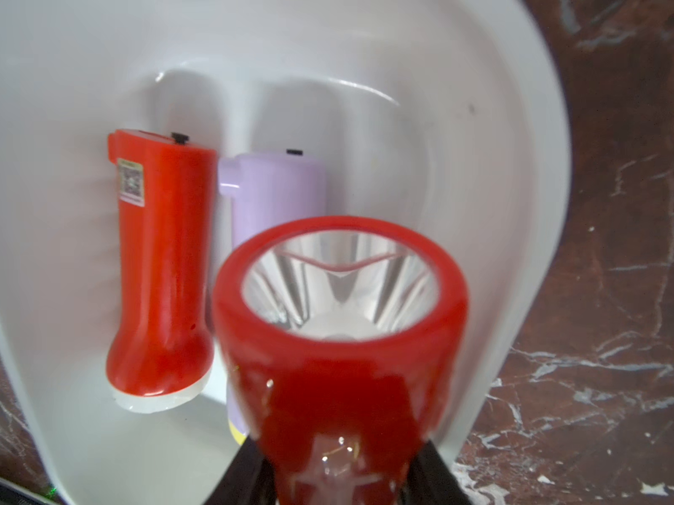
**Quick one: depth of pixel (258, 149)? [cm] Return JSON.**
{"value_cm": 12.4}

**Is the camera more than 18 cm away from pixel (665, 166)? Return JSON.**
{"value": false}

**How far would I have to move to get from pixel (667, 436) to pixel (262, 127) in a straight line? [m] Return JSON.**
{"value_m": 0.233}

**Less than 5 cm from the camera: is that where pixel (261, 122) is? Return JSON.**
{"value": false}

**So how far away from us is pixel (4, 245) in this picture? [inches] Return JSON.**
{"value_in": 3.9}

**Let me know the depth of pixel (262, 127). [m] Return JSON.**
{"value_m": 0.121}

